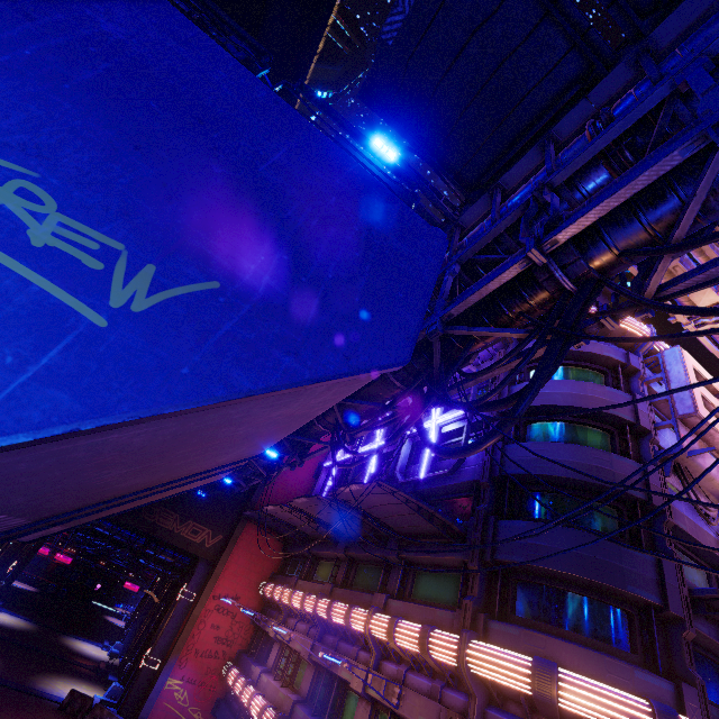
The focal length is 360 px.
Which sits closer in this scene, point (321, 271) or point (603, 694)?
point (321, 271)

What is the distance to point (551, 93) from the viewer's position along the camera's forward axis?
8211mm

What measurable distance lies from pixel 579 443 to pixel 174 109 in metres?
15.4

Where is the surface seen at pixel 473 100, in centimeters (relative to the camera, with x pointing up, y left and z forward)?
(639, -282, 888)

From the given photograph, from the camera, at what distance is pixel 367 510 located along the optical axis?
1557 centimetres

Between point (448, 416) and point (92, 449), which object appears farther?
point (448, 416)

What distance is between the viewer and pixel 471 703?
32.5 ft

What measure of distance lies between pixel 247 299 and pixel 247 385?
882mm

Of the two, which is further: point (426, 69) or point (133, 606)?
point (133, 606)

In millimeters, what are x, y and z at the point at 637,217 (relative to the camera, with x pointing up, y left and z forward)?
(2100, -4109, 5312)

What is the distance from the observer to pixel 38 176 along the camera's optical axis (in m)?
2.91

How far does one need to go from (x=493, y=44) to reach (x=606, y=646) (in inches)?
602

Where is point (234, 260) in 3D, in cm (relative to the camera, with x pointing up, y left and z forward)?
(98, 124, 355)

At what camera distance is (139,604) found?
4581 cm

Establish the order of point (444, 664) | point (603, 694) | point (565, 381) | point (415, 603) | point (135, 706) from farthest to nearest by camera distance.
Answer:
point (135, 706), point (565, 381), point (415, 603), point (444, 664), point (603, 694)

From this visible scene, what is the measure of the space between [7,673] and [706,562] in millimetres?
37129

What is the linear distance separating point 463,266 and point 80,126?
860 centimetres

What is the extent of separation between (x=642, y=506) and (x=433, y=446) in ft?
31.7

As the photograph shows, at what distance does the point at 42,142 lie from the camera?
3.04 meters

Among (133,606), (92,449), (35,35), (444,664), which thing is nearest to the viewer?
(92,449)

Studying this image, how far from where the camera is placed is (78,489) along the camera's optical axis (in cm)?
475

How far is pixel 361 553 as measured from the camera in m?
18.5

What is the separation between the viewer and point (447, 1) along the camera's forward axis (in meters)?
7.73
